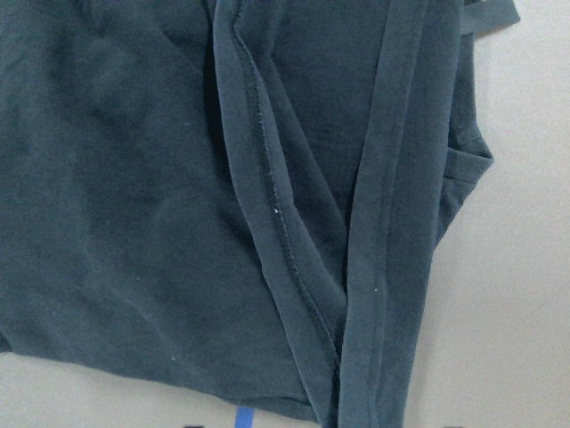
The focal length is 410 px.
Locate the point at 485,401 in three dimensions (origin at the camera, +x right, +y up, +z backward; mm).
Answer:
(109, -103, -224)

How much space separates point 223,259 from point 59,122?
12.0 cm

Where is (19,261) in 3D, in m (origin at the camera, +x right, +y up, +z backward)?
(-0.150, -0.028, -0.231)

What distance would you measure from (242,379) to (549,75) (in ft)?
0.805

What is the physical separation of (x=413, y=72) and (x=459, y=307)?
0.135 m

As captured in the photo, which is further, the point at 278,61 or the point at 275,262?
the point at 278,61

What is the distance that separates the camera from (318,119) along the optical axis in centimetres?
24.1

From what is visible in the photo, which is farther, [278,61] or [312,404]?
[278,61]

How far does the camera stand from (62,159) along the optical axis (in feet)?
0.752

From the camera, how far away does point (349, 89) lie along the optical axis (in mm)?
241

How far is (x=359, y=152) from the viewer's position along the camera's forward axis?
0.238 meters

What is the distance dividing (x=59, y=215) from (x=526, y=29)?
29.0cm

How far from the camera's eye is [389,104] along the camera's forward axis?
0.772ft

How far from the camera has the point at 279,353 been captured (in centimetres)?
22.7

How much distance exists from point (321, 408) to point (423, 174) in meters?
0.138

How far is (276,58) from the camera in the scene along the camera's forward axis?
0.795ft

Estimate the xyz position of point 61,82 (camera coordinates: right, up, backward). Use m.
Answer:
(-0.130, 0.075, -0.237)

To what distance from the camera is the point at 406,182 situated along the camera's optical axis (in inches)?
8.95

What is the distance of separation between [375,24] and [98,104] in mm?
168

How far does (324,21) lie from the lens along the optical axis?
245mm
